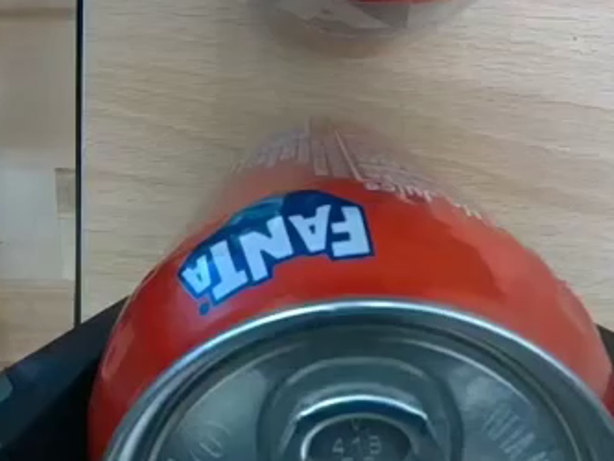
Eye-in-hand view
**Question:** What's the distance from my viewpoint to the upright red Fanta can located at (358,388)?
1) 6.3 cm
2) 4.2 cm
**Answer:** 1) 6.3 cm

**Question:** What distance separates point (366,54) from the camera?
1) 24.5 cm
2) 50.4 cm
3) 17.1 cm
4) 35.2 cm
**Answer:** 3) 17.1 cm

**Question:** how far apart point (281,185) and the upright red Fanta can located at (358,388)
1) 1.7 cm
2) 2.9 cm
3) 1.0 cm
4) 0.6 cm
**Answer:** 2) 2.9 cm

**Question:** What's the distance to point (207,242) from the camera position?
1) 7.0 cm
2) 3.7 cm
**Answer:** 1) 7.0 cm

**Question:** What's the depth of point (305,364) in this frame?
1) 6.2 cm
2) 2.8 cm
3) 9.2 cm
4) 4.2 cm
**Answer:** 1) 6.2 cm

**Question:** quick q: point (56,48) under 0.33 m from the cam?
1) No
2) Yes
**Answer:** 2) Yes

